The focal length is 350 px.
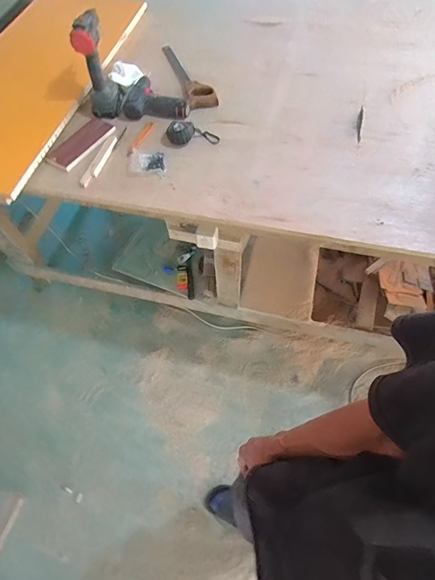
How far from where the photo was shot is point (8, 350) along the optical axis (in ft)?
5.137

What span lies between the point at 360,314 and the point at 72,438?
1264 millimetres

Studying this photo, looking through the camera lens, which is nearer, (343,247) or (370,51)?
(343,247)

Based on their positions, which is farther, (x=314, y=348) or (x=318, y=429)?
(x=314, y=348)

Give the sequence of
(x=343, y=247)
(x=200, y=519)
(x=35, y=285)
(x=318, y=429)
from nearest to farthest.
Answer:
(x=318, y=429), (x=343, y=247), (x=200, y=519), (x=35, y=285)

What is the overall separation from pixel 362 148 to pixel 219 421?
1.089 meters

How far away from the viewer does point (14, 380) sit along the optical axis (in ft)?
4.886

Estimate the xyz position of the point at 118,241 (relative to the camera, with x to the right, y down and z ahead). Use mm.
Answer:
(-518, -256, 1827)

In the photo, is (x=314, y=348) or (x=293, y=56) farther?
(x=314, y=348)

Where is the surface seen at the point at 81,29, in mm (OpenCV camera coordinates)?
(-334, -638, 852)

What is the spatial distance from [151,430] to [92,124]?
3.634 ft

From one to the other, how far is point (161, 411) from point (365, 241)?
1030 millimetres

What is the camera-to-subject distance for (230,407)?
1416mm

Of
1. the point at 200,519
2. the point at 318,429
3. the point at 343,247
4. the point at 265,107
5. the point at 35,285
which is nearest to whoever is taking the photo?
the point at 318,429

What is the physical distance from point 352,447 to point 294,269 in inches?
37.36

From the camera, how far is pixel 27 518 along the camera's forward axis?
125.6 cm

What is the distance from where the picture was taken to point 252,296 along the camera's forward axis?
1.344 m

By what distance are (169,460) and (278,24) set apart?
1.639 metres

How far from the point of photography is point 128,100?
1.019m

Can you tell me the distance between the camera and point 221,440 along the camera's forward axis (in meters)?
1.364

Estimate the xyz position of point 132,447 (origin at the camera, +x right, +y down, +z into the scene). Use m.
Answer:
(-0.332, 0.613, 1.357)

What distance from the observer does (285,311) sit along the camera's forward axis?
53.70 inches

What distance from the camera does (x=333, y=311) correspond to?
4.988 feet
